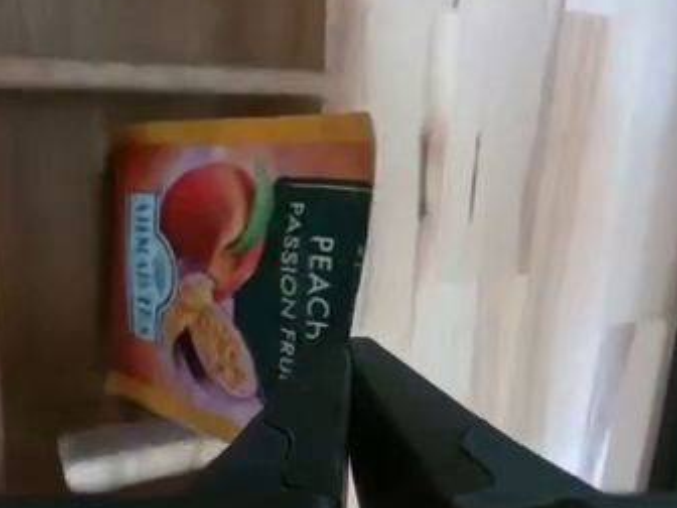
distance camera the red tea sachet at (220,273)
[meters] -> 0.132 m
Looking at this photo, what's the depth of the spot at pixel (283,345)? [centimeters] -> 12.4 cm
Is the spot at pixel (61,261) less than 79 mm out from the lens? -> no
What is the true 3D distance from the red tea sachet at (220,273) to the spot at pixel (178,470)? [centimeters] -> 5.1 cm
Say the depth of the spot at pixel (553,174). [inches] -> 9.4 in
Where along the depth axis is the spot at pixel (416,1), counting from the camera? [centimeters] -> 19.4 cm
